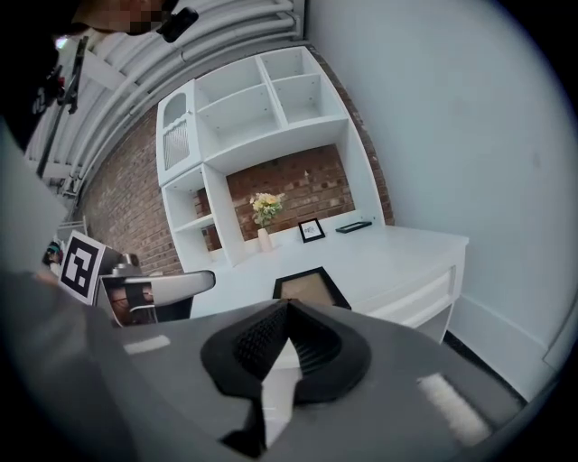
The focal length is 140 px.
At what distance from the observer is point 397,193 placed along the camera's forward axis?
0.71 m

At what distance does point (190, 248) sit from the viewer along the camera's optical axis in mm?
641

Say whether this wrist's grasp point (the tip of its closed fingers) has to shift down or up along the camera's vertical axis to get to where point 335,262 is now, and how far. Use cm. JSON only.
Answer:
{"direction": "down", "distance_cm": 3.0}

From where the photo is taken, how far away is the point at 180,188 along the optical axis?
2.024 ft

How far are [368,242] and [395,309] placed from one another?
0.870 ft

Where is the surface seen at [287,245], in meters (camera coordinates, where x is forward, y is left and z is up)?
(0.694, 0.008, -0.077)

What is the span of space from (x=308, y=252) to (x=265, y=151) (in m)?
0.52

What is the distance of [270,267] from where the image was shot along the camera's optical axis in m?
0.45

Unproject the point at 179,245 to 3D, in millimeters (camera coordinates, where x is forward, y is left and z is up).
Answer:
(570, 546, -75)

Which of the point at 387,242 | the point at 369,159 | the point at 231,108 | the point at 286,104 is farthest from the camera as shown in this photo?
the point at 369,159

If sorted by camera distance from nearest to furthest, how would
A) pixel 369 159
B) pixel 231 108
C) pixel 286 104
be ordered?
pixel 231 108
pixel 286 104
pixel 369 159

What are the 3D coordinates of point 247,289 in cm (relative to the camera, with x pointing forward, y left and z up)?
(32.8, 10.6, -15.0)

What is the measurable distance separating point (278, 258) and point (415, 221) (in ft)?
2.60

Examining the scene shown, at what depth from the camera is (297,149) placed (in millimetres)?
685

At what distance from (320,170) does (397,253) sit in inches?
26.97

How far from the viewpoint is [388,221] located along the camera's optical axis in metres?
0.83

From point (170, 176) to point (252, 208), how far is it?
492 mm

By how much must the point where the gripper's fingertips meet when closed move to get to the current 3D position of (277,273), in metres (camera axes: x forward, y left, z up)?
(0.270, 0.026, -0.069)

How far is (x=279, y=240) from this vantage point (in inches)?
30.23

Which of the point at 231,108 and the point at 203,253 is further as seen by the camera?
the point at 203,253

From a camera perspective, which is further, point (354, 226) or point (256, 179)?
point (256, 179)

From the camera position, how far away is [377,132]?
0.67 m

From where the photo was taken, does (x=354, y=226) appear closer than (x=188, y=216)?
Yes

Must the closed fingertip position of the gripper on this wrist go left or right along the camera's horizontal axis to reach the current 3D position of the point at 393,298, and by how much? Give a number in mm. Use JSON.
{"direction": "right", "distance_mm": 186}

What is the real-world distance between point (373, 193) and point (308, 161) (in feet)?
1.49

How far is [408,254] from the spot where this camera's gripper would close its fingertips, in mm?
308

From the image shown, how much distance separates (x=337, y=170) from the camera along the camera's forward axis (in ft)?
2.62
